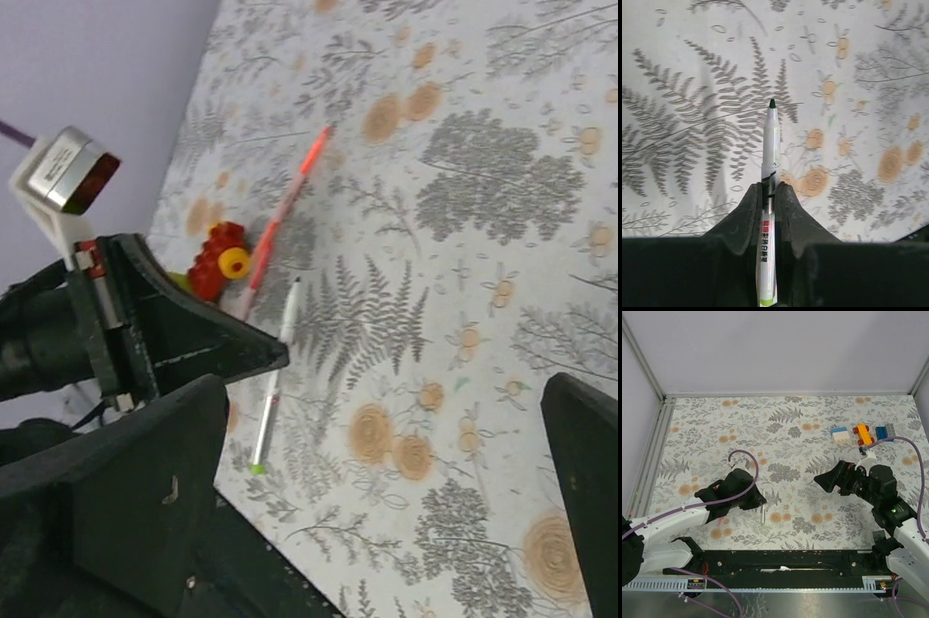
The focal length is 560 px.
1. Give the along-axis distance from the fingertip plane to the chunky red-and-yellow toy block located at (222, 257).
roughly 11.1 inches
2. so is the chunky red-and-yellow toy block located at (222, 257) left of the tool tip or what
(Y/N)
Y
